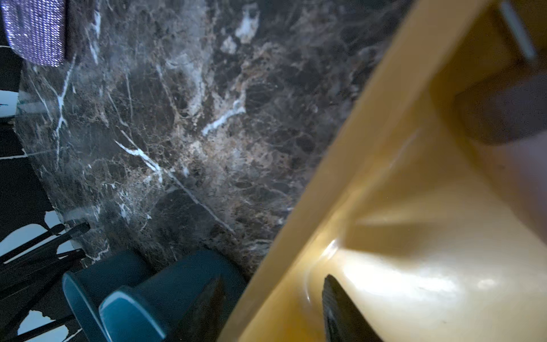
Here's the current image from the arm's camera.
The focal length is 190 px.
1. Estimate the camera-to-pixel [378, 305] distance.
Roughly 10.7 cm.
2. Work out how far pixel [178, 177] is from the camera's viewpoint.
Roughly 17.1 cm.
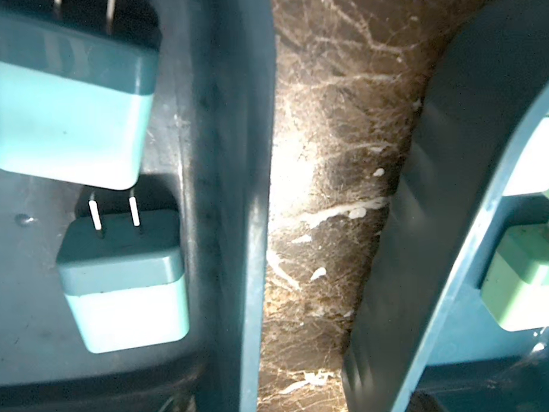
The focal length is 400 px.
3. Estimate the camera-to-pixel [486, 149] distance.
Roughly 10.2 cm.
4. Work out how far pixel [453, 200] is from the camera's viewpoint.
Roughly 11.7 cm.
